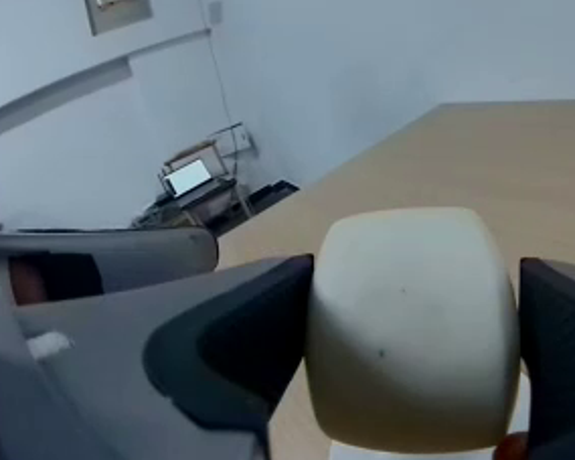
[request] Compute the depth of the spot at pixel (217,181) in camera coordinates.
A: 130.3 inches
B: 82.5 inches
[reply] B
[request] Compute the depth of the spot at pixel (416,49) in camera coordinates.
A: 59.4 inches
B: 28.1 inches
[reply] B
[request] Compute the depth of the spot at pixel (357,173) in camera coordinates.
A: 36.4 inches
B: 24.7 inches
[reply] B
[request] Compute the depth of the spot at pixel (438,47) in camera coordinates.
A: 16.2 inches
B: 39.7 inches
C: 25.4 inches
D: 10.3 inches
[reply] C
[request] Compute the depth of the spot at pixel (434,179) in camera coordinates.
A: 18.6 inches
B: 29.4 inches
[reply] A
